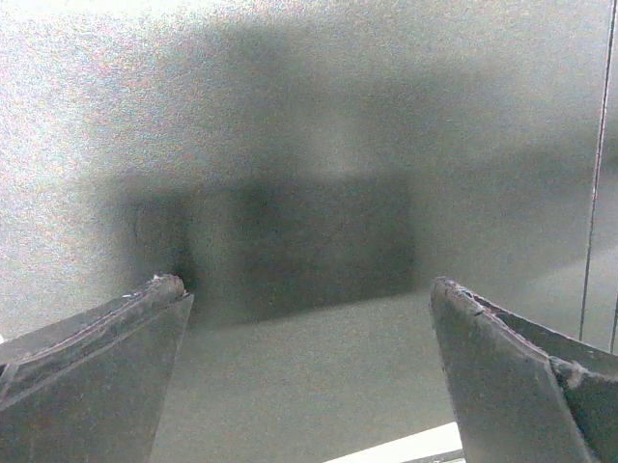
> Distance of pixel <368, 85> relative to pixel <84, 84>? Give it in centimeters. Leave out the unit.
8.6
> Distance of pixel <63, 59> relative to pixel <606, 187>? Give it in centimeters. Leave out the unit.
20.3
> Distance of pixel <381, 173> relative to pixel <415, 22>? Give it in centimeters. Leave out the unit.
4.9
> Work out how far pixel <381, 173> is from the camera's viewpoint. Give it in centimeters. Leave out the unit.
15.0
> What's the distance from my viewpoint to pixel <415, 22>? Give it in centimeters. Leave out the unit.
13.2
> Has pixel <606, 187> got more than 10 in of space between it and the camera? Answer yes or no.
No.
